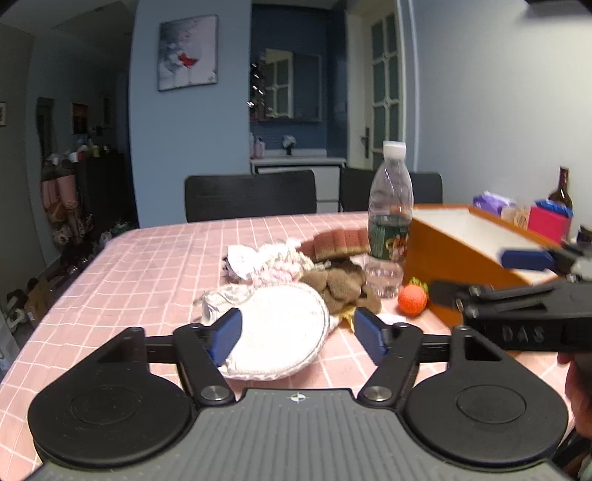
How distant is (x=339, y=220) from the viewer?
0.754 m

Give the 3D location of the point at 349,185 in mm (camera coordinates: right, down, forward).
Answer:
(174, -206, 924)

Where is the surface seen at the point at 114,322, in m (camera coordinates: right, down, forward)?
(-0.263, 0.111, 0.323)

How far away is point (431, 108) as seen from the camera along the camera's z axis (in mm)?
1117

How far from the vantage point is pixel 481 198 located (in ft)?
2.662

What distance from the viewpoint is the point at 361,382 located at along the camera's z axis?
0.826 feet

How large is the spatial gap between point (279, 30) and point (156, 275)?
258.7 centimetres

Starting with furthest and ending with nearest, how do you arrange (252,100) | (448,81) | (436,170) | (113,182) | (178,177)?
(113,182), (252,100), (178,177), (436,170), (448,81)

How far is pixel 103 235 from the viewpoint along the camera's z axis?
255.8 cm

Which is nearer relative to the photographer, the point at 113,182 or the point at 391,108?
the point at 391,108

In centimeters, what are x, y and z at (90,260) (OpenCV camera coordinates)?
(-207.7, 15.2, 219.5)

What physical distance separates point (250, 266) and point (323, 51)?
8.528 feet

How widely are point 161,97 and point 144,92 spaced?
0.515 feet

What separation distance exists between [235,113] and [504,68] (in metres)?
1.698

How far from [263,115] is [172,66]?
973 millimetres

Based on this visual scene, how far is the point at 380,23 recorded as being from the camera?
1458mm

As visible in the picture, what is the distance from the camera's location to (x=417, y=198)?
93.3 cm

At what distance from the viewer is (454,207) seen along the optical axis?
488 millimetres

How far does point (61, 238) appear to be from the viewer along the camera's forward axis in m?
1.985

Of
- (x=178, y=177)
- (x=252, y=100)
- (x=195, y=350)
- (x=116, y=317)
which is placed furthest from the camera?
(x=252, y=100)

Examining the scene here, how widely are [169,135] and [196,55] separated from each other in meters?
0.632

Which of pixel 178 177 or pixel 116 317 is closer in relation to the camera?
pixel 116 317

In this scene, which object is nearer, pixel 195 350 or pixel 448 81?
pixel 195 350
